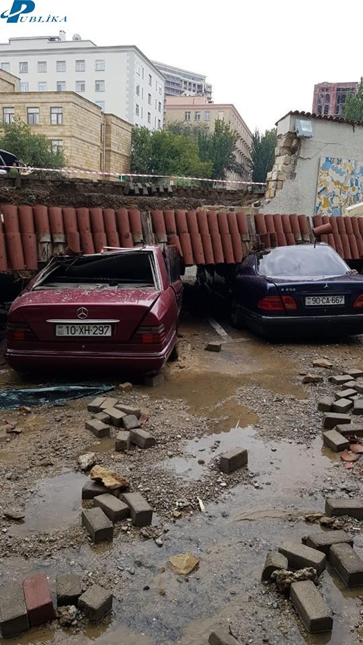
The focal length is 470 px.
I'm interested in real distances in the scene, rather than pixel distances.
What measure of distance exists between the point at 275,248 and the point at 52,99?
5361cm

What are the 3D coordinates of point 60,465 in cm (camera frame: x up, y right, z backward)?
(-103, -86, -335)

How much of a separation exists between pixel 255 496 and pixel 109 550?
1.01 m

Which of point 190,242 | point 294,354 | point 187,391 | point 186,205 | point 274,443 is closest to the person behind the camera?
point 274,443

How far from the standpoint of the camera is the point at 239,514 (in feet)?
9.18

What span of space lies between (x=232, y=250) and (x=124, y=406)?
16.3 feet

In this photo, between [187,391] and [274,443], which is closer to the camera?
[274,443]

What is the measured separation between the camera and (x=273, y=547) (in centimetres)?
250

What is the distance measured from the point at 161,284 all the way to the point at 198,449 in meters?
2.36

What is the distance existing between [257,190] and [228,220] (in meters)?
12.9

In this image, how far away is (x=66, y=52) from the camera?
258 feet

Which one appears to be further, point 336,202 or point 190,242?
point 336,202

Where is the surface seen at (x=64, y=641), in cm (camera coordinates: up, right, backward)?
(-130, -48, -190)

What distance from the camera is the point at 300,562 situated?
2.28 m

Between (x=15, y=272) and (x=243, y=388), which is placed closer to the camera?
(x=243, y=388)

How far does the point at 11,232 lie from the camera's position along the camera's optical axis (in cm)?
712

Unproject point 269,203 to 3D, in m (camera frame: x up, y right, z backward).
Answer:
(3.99, 2.93, -15.67)

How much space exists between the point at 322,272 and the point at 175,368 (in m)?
2.96

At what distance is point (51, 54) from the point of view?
79.9 metres

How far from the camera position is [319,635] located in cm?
193

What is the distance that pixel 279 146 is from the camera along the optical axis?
16.0 metres

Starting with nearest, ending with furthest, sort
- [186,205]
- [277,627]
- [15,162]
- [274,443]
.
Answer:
[277,627], [274,443], [186,205], [15,162]

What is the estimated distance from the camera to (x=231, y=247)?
27.8 ft
